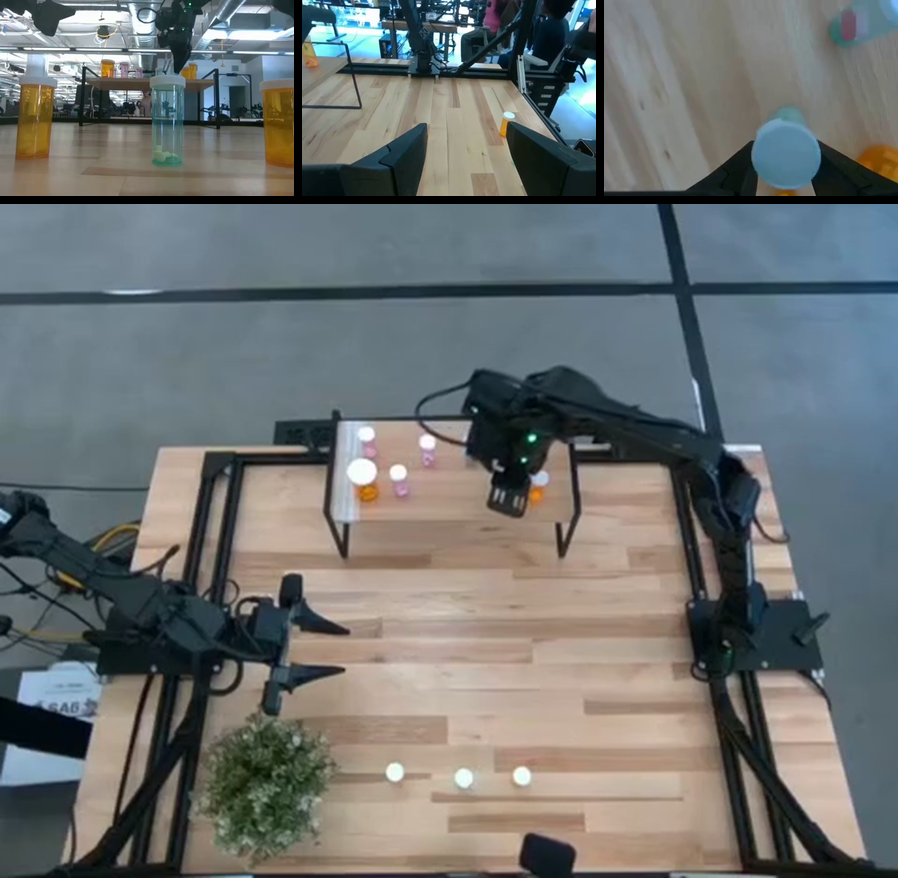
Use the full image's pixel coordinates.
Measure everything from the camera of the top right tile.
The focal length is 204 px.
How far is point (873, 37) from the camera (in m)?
0.108
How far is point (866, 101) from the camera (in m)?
0.138
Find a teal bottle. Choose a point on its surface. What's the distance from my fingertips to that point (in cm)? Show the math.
Where the fingertips would meet: pixel (783, 148), depth ≈ 10.9 cm
Teal bottle: pixel (786, 151), depth ≈ 7.9 cm
Ahead = object depth - fingertip depth = 7.9 - 10.9 = -3.0 cm
Right of the fingertips ≈ -0.2 cm
Down from the fingertips ≈ -0.4 cm
Distance = sqrt(ahead^2 + right^2 + down^2) = sqrt((-3.0)^2 + (-0.2)^2 + (-0.4)^2) = 3.0 cm
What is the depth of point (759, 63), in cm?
13.1
